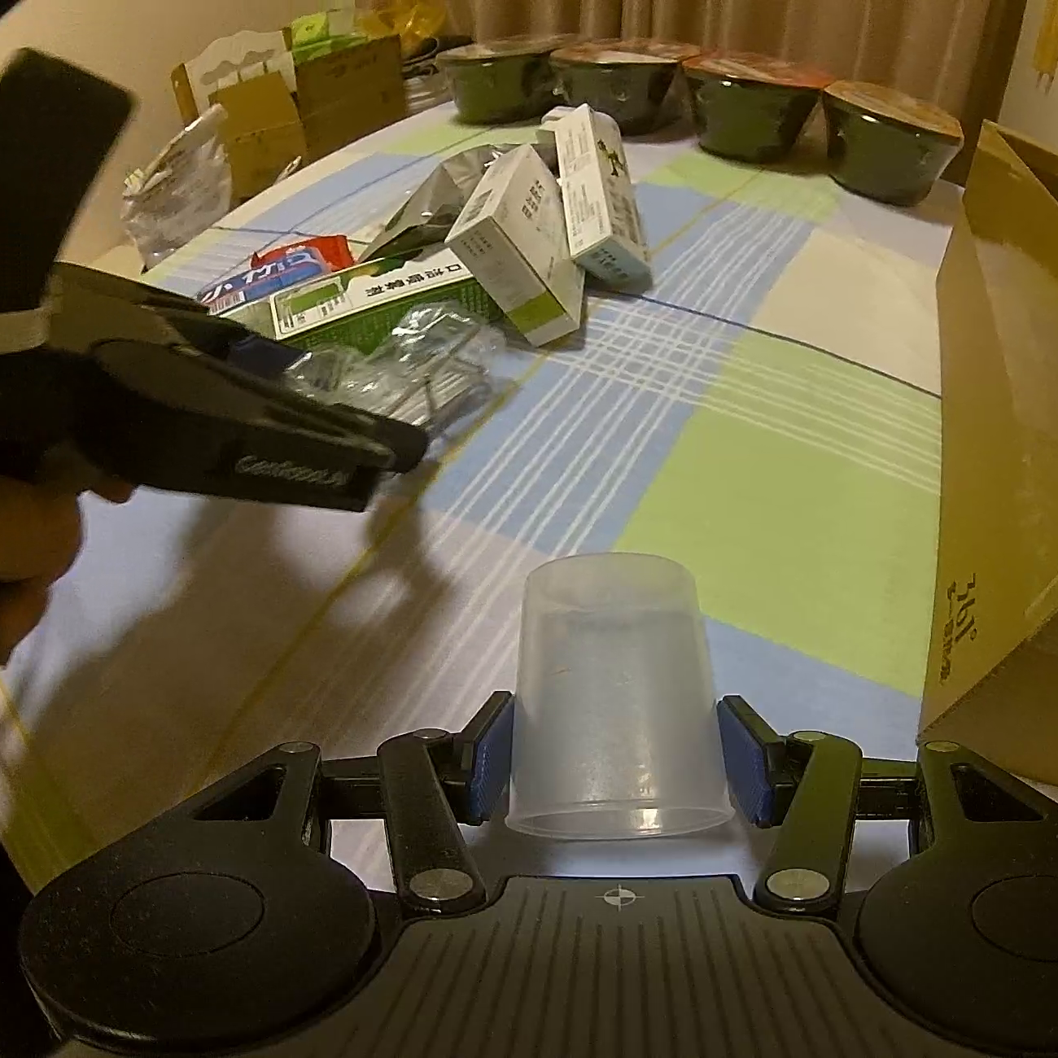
What's the camera's distance to the cardboard box at (x=604, y=229)? Answer in a sentence. The distance from the camera to the cardboard box at (x=604, y=229) is 275 millimetres.
Before I do anything, I need to know how wide the frosted cup at (x=618, y=736) is. Answer in a sentence. The true width of the frosted cup at (x=618, y=736) is 44 millimetres.
Checking: how far is the frosted cup at (x=618, y=736) from the cardboard box at (x=604, y=229)? Answer in a sentence. The 3D distance between the frosted cup at (x=618, y=736) and the cardboard box at (x=604, y=229) comes to 255 millimetres.
